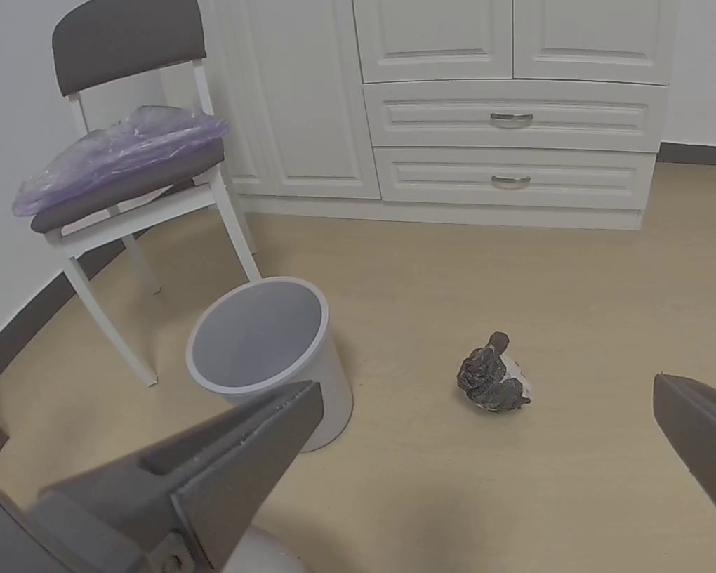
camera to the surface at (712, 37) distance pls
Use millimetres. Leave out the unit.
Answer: 685
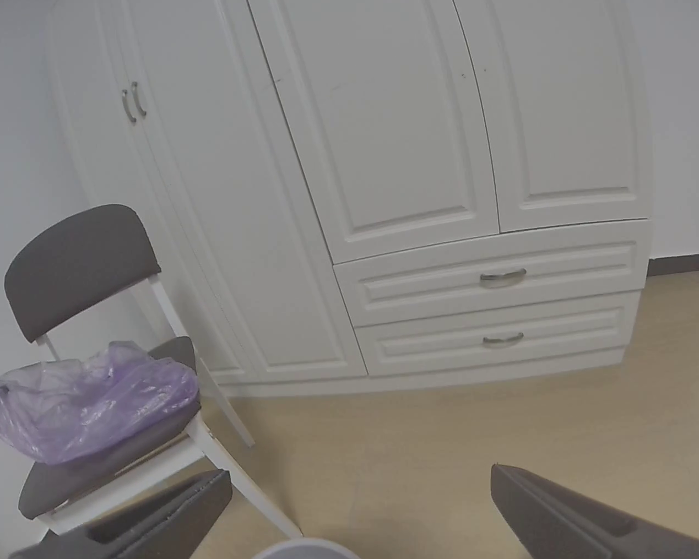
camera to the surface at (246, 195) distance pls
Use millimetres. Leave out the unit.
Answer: 686
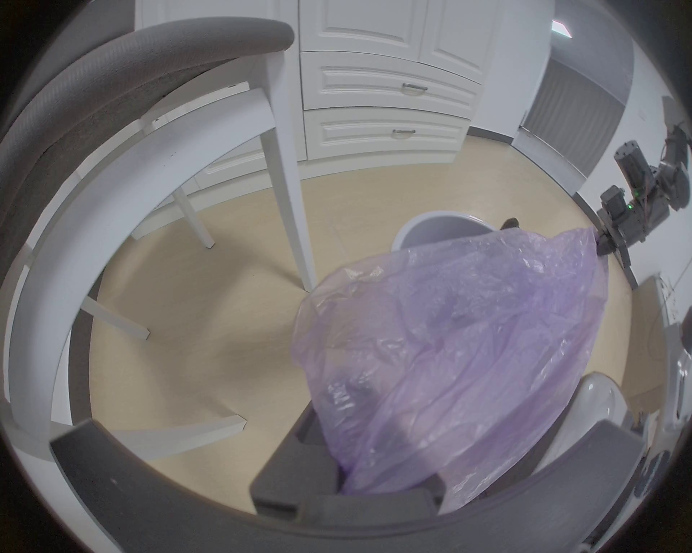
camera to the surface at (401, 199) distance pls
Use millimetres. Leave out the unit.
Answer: 632
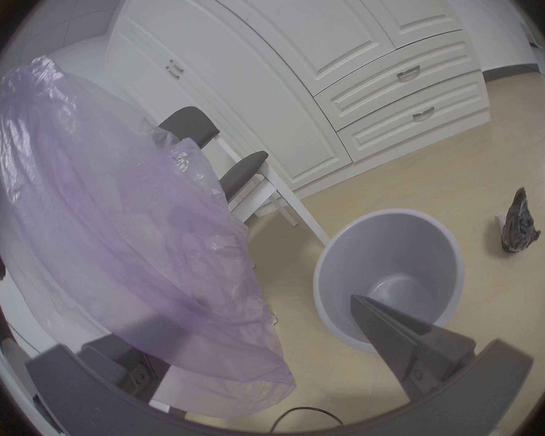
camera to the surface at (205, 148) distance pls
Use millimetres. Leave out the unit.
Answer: 901
